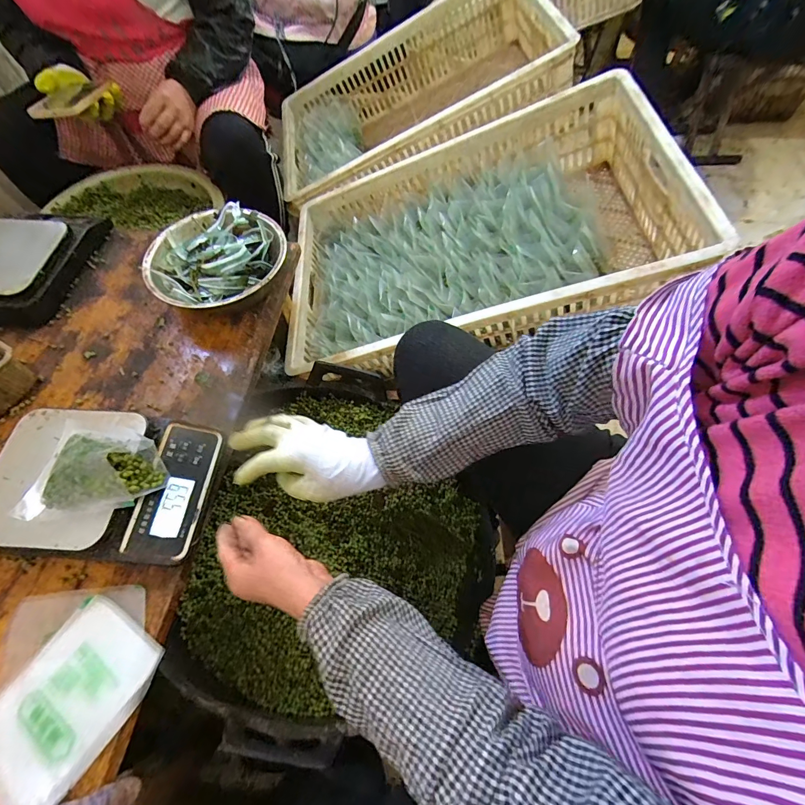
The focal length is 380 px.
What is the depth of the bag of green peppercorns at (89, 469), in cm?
37.7
